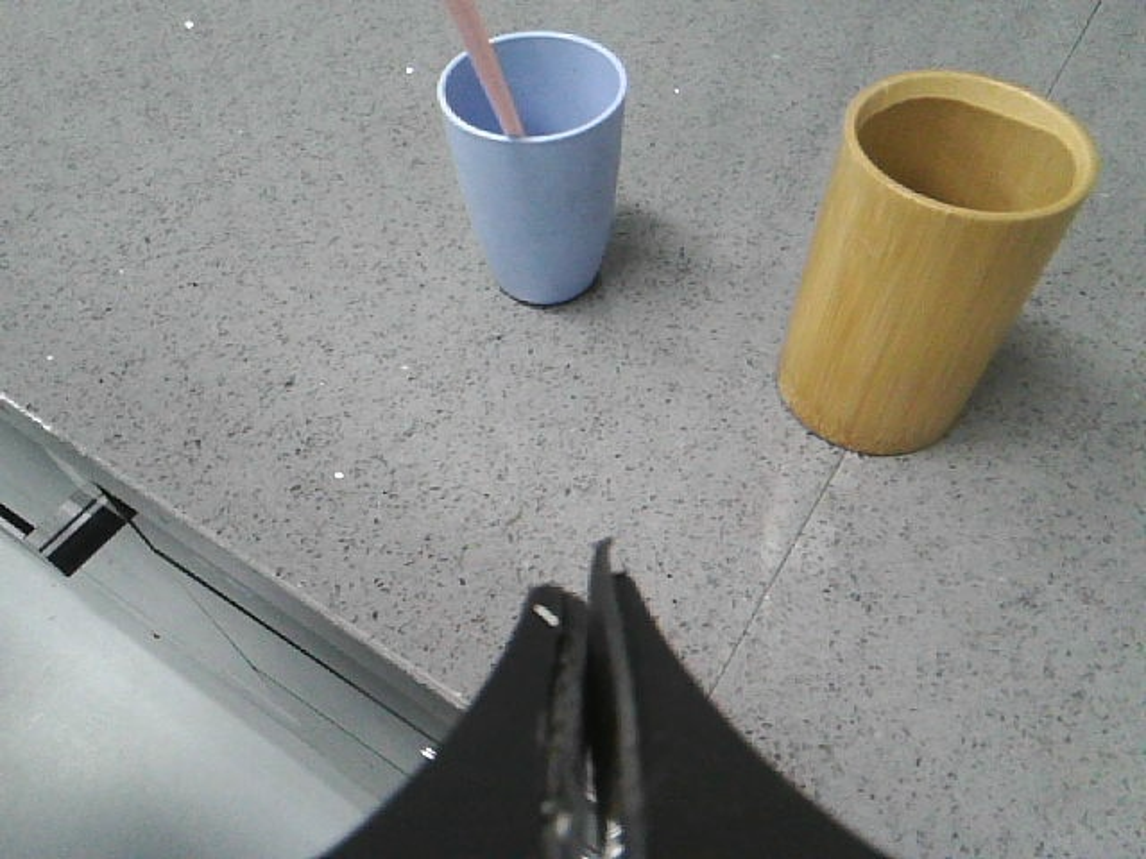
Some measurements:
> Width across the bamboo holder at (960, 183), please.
0.078 meters
